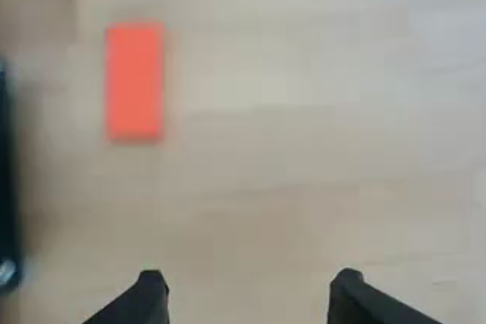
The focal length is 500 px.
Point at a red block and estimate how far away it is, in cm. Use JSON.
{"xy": [136, 78], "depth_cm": 26.7}
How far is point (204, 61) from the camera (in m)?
0.278
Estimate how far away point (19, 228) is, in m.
0.258
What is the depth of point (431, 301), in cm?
27.6
